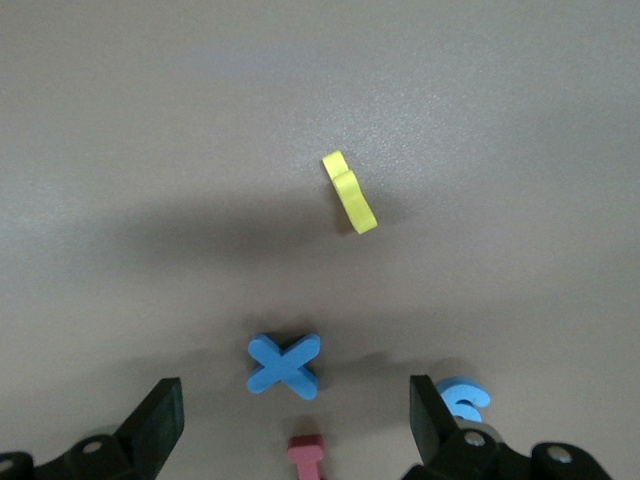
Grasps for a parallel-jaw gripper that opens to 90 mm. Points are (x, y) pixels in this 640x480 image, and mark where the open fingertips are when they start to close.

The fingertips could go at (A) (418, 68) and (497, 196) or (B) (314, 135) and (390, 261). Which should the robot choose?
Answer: B

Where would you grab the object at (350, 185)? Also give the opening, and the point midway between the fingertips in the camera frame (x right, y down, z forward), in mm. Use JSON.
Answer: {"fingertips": [[318, 216], [386, 183]], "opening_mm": 31, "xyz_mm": [12, -17, 160]}

